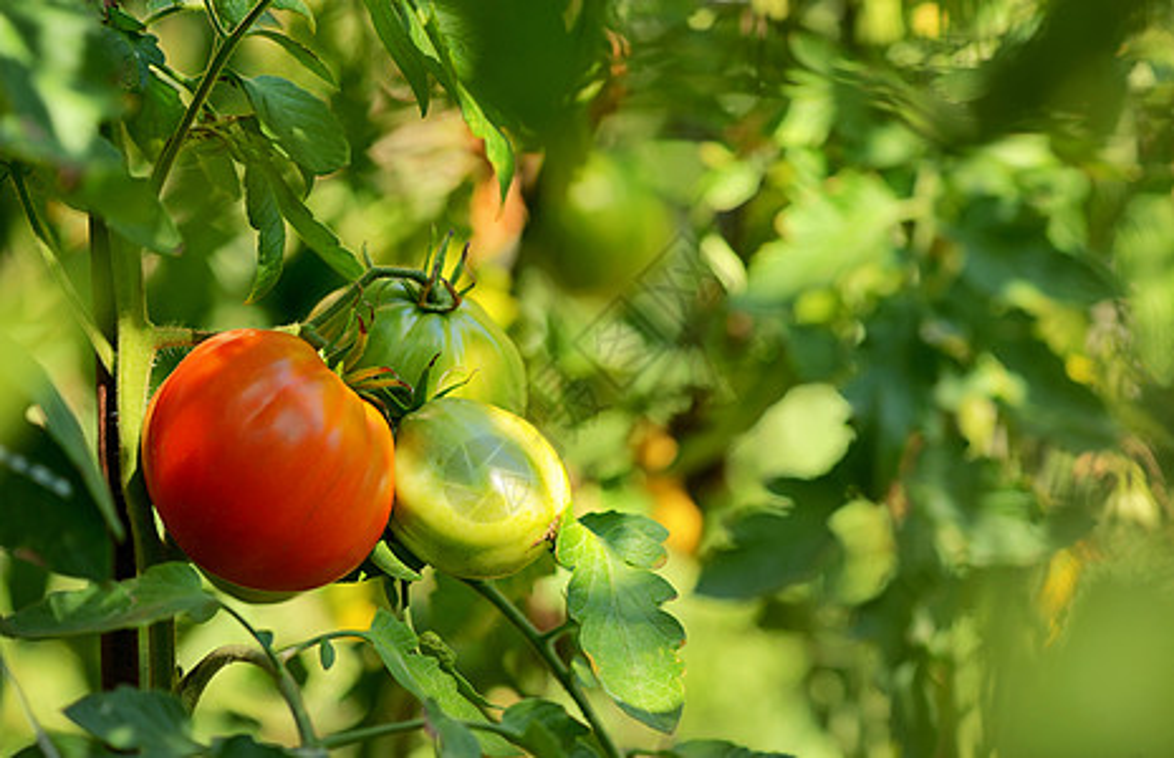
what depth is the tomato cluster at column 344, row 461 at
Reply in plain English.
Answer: The depth is 57.9 cm.
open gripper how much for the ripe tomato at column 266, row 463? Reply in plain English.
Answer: roughly 7.6 cm
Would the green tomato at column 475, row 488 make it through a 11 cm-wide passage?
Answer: Yes.
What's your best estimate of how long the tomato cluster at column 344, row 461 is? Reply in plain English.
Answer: Approximately 11.7 cm.
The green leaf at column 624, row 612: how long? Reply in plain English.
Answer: Around 6.7 cm, longest side.
